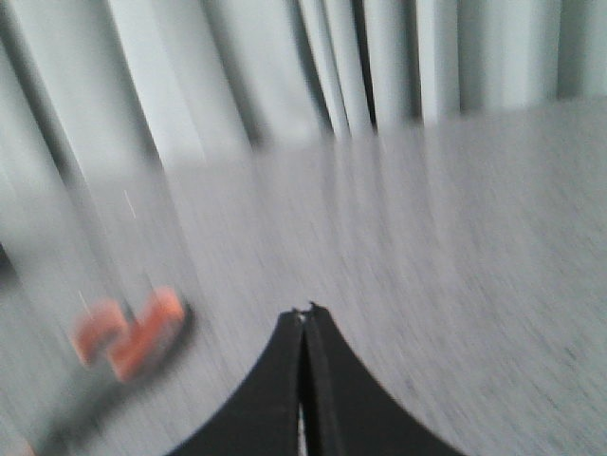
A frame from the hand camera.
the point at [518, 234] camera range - 31.6 cm
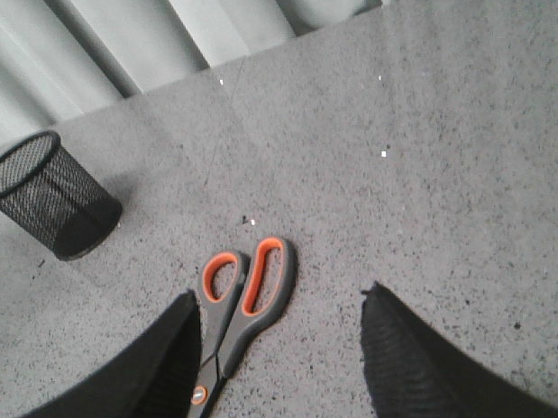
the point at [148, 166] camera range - 51.3 cm
